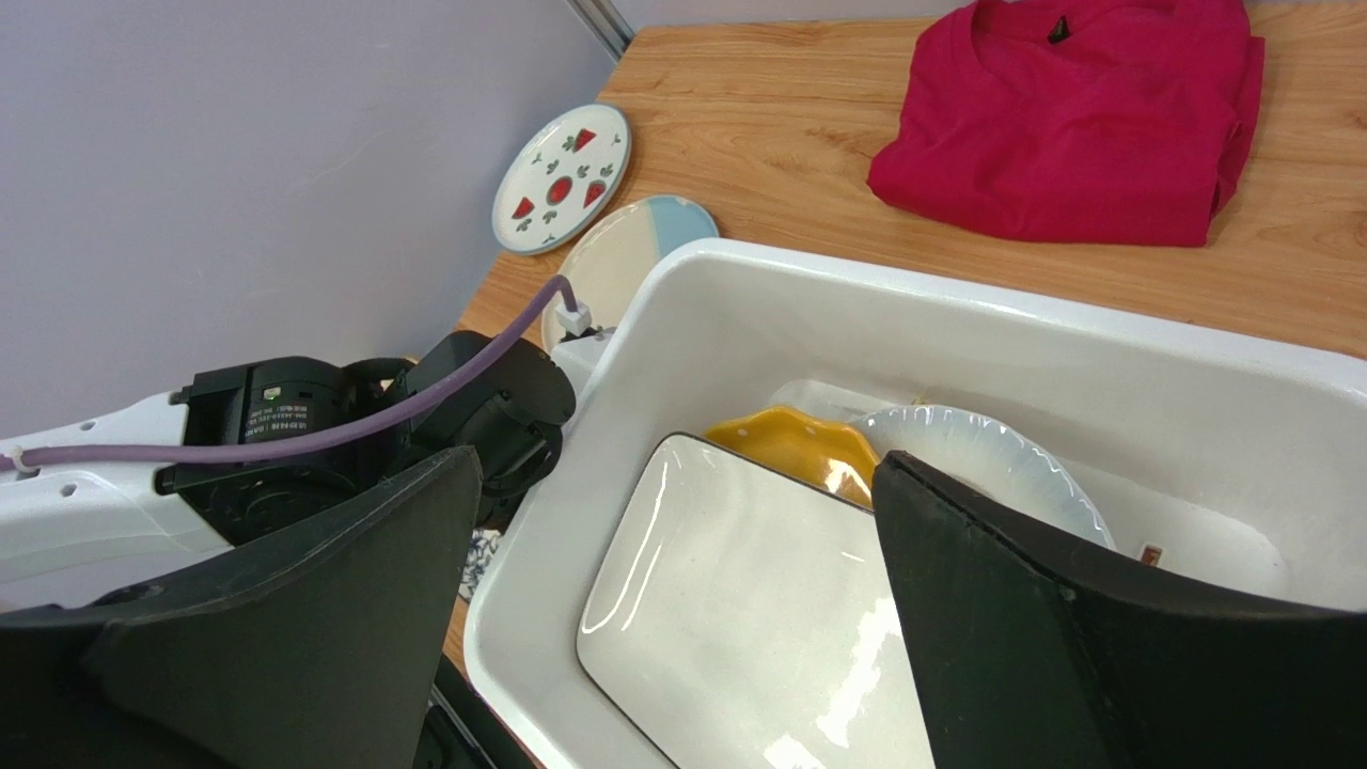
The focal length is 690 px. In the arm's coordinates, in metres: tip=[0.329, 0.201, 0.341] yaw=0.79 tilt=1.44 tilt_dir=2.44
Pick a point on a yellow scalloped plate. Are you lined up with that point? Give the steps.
Yellow scalloped plate: pixel (771, 441)
Where the gripper would land if lowered vertically: (973, 661)
Gap right in the image ≈ -0.079 m
Gap up in the image ≈ 0.124 m
Image right, in the arm's axes = (cos(yaw), sin(yaw)) = (cos(0.79), sin(0.79)) = (0.704, 0.710)
Image up, in the arm's axes = (-sin(yaw), cos(yaw)) = (-0.710, 0.704)
Move = gap right × image right + gap up × image up = -0.079 × (0.704, 0.710) + 0.124 × (-0.710, 0.704) = (-0.144, 0.031) m
New position = tip + move = (0.329, 0.201) + (-0.144, 0.031) = (0.185, 0.232) m
Length of the move = √((-0.144)² + 0.031²) = 0.147 m
Lined up (within 0.02 m)? 0.147 ≥ 0.02, so no
